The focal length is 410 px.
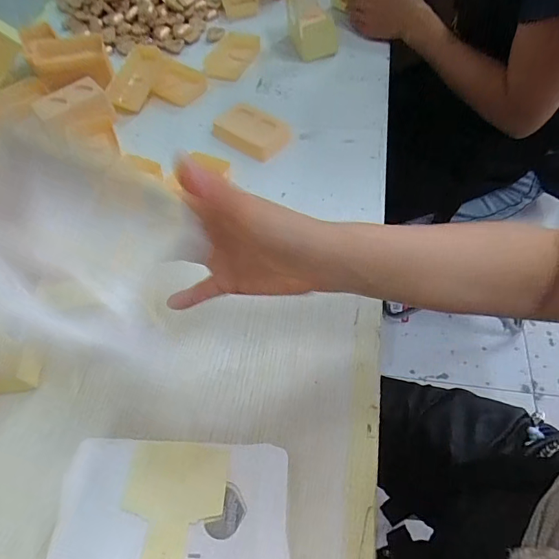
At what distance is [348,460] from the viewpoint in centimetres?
34.5

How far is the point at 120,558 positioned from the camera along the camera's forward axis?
30.2 centimetres

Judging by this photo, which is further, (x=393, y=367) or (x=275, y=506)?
(x=393, y=367)

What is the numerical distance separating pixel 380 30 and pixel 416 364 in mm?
807

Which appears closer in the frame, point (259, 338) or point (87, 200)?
point (259, 338)

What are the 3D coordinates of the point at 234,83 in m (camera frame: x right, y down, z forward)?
(-0.071, -0.311, 0.645)

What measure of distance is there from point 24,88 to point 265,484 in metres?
0.680

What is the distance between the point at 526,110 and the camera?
22.46 inches

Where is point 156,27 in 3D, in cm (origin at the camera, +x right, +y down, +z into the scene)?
(-21.9, -44.9, 72.5)

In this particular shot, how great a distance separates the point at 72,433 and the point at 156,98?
50.6cm

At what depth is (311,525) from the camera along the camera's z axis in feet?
1.053

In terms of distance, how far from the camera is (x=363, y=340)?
39.6cm

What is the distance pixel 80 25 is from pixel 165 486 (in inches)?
32.57

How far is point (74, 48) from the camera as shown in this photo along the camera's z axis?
609mm

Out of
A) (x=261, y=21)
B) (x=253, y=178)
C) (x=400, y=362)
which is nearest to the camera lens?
(x=253, y=178)

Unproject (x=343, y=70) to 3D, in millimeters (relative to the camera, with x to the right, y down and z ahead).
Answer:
(99, -324, 632)

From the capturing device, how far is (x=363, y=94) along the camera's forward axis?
0.593 meters

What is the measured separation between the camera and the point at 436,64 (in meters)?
0.657

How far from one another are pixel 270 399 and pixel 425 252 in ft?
0.633

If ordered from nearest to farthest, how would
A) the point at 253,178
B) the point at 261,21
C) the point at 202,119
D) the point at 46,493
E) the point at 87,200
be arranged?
the point at 46,493 → the point at 87,200 → the point at 253,178 → the point at 202,119 → the point at 261,21

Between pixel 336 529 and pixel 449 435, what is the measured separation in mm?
247

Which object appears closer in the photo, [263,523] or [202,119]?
[263,523]

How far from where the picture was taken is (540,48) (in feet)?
1.627
